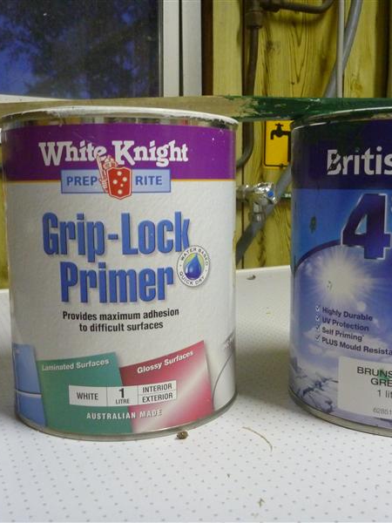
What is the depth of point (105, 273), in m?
0.222
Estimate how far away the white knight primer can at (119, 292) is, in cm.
27.6
